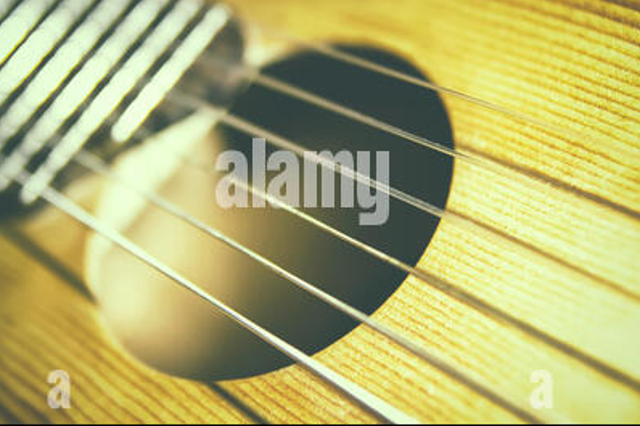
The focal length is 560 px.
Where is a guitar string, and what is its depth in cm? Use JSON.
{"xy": [433, 282], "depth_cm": 11.1}
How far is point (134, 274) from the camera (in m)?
0.129
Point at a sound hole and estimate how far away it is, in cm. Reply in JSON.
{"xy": [275, 230], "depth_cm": 12.6}
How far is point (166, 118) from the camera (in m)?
0.144
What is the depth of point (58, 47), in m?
0.154
